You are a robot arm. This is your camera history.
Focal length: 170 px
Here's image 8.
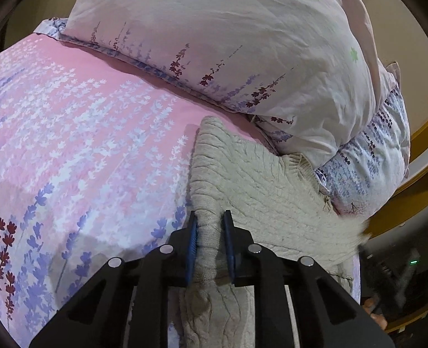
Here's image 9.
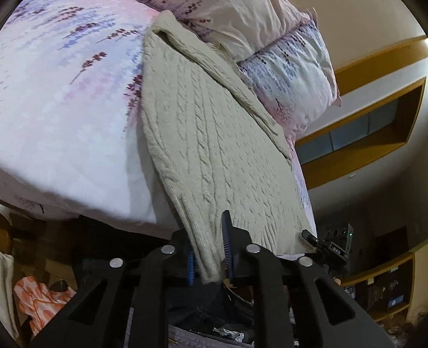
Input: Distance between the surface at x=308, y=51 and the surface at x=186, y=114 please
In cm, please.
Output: about 54.7 cm
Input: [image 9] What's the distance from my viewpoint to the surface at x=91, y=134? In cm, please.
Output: about 8.9 cm
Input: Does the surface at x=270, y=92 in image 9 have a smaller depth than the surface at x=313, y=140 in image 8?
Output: nope
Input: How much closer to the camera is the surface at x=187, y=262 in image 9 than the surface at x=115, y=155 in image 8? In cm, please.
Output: 3.8 cm
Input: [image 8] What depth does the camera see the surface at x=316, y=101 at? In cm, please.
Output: about 16.8 cm
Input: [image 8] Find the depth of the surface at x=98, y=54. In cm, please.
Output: about 13.3 cm
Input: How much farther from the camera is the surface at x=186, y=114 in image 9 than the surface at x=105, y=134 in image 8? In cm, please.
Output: 5.9 cm
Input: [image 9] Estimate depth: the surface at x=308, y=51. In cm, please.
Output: about 40.1 cm
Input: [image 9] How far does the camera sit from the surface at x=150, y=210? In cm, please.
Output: about 11.2 cm
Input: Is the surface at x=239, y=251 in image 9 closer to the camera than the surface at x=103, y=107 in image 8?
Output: yep
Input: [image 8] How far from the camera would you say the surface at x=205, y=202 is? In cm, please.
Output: about 12.2 cm
